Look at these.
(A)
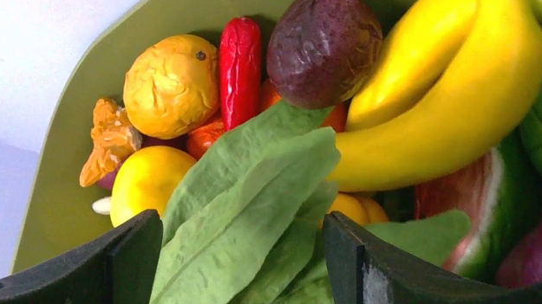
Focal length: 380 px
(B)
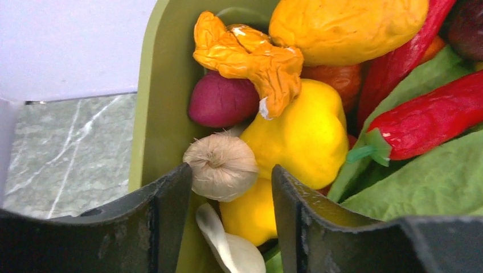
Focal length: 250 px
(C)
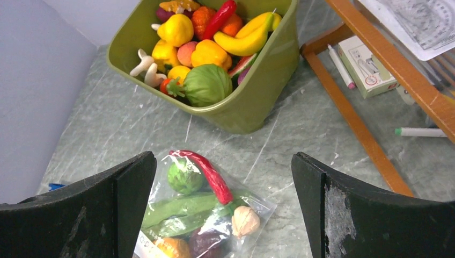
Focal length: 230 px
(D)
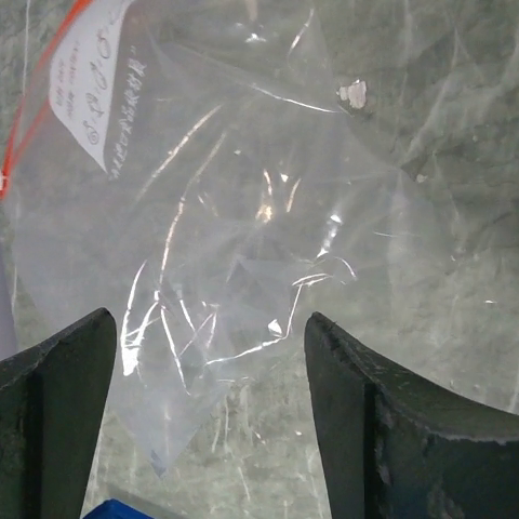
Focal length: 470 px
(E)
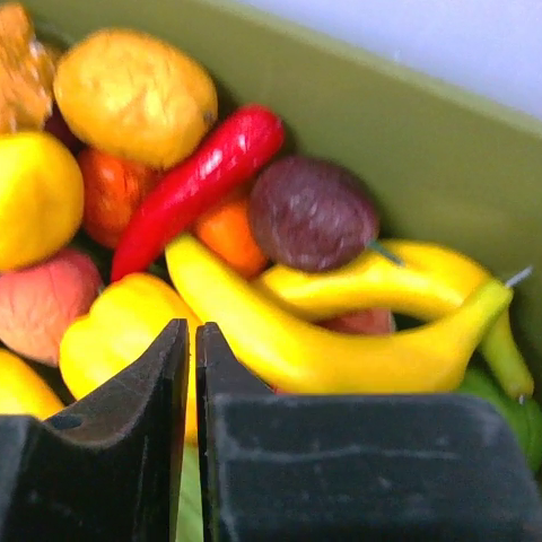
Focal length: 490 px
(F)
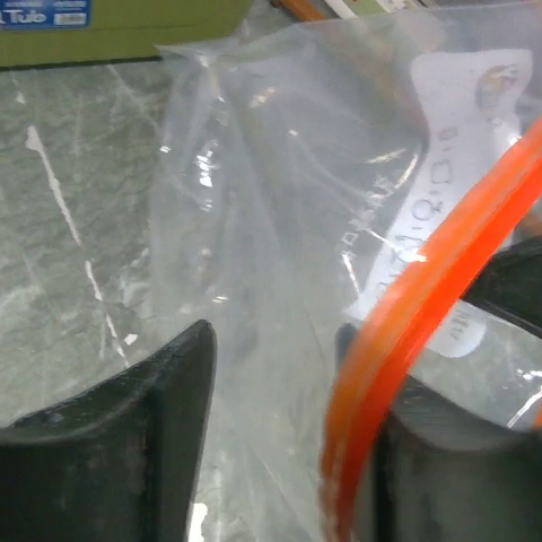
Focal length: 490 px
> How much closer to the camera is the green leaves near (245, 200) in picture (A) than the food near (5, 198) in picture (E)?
7 centimetres
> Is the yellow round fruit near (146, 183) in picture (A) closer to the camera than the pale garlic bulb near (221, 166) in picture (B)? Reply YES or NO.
NO
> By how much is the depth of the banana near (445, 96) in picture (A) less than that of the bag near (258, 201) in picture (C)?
24 centimetres
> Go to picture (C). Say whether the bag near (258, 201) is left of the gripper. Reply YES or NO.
NO
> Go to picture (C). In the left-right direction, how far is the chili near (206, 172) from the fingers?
left: 4 centimetres
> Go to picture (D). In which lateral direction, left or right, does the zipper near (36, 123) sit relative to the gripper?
left
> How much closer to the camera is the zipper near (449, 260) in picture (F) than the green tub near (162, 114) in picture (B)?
4 centimetres
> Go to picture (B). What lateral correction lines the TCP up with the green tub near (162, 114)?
left: 4 centimetres
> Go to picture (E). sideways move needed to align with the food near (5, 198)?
left: 9 centimetres
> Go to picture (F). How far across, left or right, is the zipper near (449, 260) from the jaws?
right: 4 centimetres
